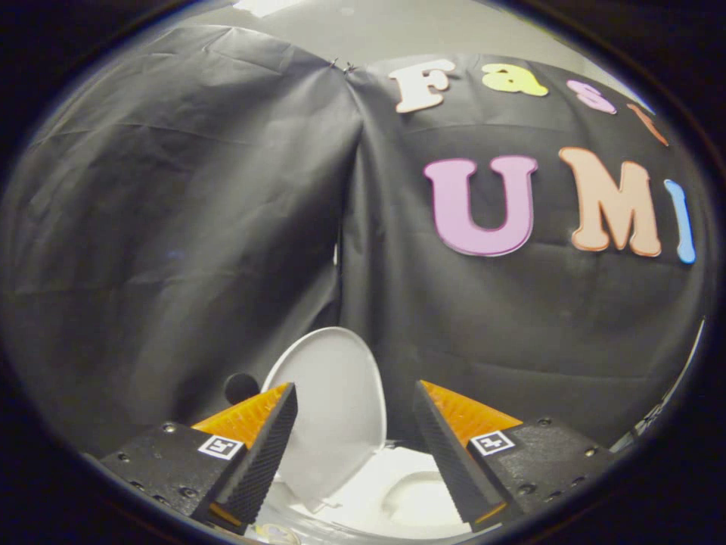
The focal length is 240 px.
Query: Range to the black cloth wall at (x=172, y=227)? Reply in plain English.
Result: I'd estimate 39.5cm.
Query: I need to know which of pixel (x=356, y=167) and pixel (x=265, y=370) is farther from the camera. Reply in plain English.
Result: Pixel (x=356, y=167), by depth.
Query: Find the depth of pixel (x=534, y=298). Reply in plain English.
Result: Maybe 49.6cm.
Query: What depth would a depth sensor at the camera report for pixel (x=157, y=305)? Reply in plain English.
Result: 35.6cm, roughly.
